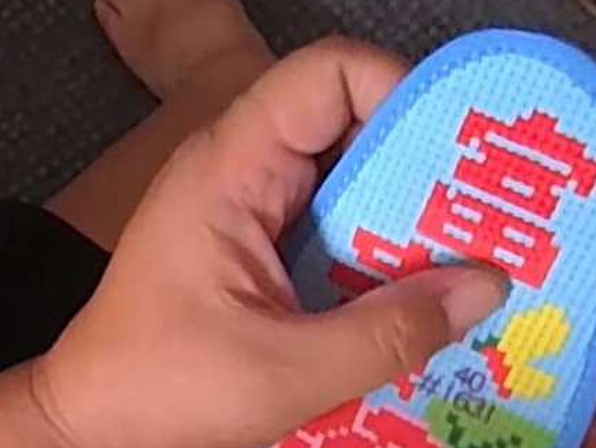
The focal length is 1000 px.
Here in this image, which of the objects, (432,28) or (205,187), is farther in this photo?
(432,28)

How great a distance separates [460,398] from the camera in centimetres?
24.2

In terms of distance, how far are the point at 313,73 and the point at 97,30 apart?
0.472 metres

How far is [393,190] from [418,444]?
0.064m

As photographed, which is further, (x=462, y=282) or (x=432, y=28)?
(x=432, y=28)

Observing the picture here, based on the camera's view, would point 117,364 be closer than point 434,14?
Yes

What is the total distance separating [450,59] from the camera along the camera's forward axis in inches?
8.80

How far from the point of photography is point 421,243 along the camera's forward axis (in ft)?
0.772

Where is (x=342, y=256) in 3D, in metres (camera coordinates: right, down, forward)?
(0.011, 0.008, 0.242)

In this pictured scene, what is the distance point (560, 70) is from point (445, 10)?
19.57 inches

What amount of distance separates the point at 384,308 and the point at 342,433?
51 mm

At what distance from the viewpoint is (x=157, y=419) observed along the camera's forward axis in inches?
8.95

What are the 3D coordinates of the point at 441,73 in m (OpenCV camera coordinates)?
(0.031, -0.032, 0.225)

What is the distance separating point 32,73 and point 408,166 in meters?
0.475

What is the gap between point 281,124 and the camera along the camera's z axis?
0.748 feet

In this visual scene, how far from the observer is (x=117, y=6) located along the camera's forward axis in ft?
2.198

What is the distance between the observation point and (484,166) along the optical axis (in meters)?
0.228

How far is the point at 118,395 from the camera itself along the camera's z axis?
0.766ft

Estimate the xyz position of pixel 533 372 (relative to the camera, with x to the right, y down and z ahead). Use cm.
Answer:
(5.3, 3.4, 23.4)

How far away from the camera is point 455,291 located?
22.5 cm
